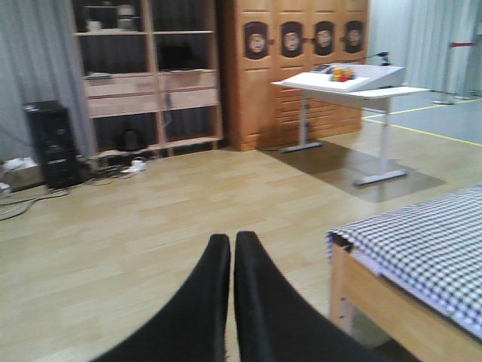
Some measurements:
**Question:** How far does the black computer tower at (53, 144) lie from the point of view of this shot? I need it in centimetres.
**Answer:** about 280.1 cm

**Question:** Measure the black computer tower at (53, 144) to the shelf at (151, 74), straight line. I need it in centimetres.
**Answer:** about 103.4 cm

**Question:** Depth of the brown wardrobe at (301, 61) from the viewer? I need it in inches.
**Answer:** about 148.6 in

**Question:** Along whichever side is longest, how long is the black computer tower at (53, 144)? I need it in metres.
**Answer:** about 0.726 m

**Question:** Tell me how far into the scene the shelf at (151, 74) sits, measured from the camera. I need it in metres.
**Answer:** about 3.312 m

